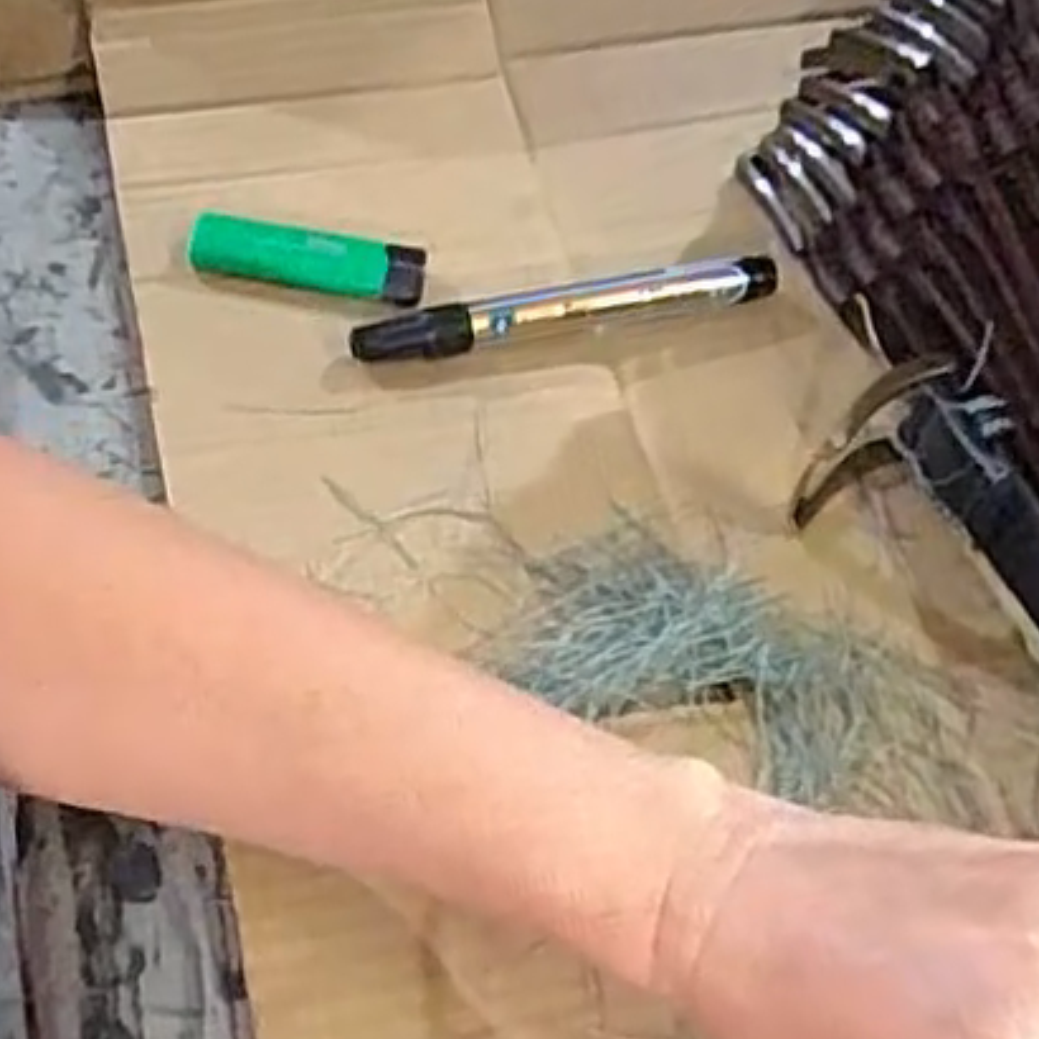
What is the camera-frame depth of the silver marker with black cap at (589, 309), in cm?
47.0
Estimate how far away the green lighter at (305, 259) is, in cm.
48.0
